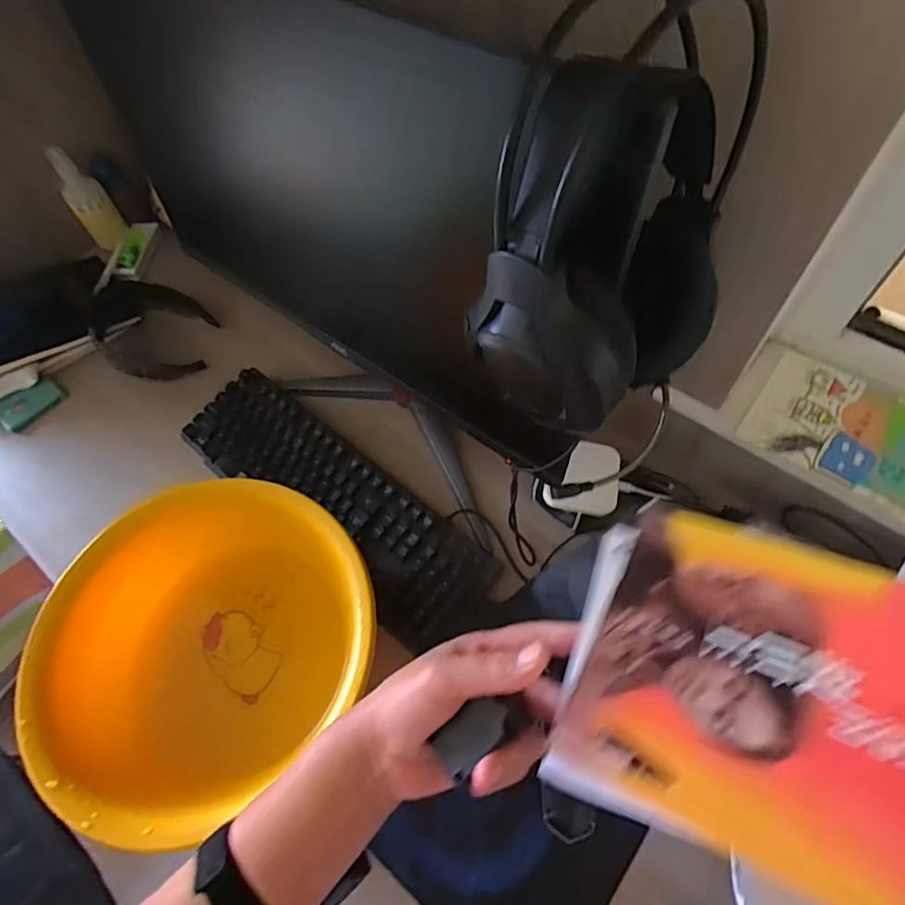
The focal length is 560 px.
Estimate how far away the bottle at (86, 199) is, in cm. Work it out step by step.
Edge pixels: (47, 146), (120, 244)
Physical size ≈ 19.2 cm
Apparent size = sqrt((120 - 47)^2 + (244 - 146)^2) = 122 px
Distance = focal length * physical size / apparent size = 560 * 19.2 / 122 = 88.1 cm
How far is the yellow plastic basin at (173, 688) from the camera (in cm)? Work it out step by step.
Edge pixels: (40, 797), (331, 515)
Physical size ≈ 40.0 cm
Apparent size = sqrt((331 - 40)^2 + (797 - 515)^2) = 405 px
Distance = focal length * physical size / apparent size = 560 * 40.0 / 405 = 55.3 cm
